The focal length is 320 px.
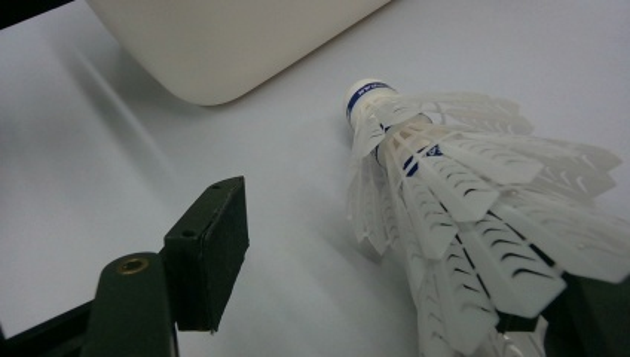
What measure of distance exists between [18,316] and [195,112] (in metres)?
0.125

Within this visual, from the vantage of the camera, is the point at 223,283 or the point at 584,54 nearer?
the point at 223,283

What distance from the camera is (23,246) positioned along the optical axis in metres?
0.155

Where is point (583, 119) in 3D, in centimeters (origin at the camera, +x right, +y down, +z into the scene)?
(12.4, -2.7, 14.8)

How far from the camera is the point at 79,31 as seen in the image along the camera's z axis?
286 mm

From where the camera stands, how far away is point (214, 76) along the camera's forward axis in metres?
0.171

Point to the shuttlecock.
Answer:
(459,216)

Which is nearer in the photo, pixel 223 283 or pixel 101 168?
pixel 223 283

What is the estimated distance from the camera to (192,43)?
0.501 feet

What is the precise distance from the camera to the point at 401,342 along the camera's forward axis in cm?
10.6

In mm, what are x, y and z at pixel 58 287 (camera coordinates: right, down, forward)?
(-110, 47, 138)

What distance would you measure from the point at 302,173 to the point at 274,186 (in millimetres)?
15

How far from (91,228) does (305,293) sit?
0.111 m

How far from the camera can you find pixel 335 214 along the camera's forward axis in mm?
139

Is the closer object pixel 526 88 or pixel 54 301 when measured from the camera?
pixel 54 301

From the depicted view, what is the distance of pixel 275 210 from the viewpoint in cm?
14.5

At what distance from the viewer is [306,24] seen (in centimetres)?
18.4

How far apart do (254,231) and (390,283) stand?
60mm
